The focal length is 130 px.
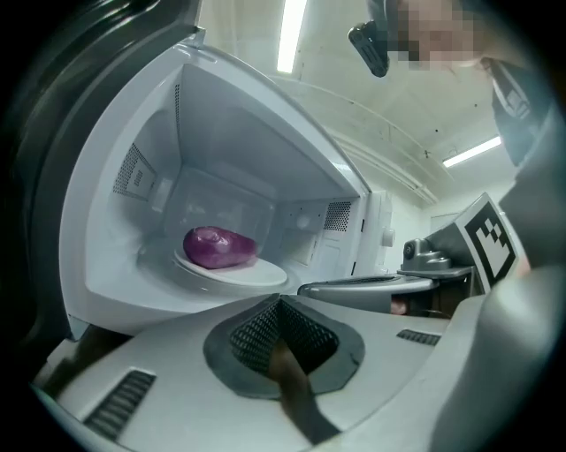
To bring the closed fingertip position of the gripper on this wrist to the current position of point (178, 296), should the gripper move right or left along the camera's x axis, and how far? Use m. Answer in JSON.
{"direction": "left", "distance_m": 0.095}

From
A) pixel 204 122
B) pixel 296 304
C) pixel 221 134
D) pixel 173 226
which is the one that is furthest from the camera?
pixel 173 226

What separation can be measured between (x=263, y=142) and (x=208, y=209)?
23.3cm

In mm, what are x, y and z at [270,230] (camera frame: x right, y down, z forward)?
(-37, 13, 382)

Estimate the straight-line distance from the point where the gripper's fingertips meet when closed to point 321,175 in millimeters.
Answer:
151

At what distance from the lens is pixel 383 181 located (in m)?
2.524

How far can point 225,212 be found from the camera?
324 millimetres

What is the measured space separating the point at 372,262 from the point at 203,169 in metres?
0.394

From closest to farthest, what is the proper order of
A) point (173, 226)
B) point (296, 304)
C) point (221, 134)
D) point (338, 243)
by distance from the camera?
1. point (296, 304)
2. point (221, 134)
3. point (338, 243)
4. point (173, 226)

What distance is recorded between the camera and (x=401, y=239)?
2.394 metres

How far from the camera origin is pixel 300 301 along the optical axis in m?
0.090

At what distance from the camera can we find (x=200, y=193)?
0.282 m

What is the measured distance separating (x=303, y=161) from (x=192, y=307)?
0.196 m

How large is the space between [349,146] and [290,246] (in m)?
2.498

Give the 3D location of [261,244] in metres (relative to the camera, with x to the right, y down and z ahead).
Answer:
(-0.063, 0.055, 0.382)

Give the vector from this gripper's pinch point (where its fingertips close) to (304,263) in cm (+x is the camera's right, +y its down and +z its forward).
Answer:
(3.5, 2.1, 14.7)

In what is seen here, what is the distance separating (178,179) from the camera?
24.3 cm

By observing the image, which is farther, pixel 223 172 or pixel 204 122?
pixel 223 172

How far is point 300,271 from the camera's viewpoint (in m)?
0.259

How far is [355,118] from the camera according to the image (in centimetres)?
194.2

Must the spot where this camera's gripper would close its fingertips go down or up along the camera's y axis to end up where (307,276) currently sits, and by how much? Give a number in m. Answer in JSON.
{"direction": "down", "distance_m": 0.043}

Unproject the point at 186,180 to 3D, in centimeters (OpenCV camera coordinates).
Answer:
(-22.1, -10.5, 25.7)

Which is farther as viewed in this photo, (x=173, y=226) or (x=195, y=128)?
(x=173, y=226)

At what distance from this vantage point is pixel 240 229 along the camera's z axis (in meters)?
0.351

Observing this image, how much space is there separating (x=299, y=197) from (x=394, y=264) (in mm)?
3202

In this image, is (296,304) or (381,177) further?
(381,177)

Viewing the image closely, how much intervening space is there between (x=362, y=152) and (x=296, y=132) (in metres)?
2.644
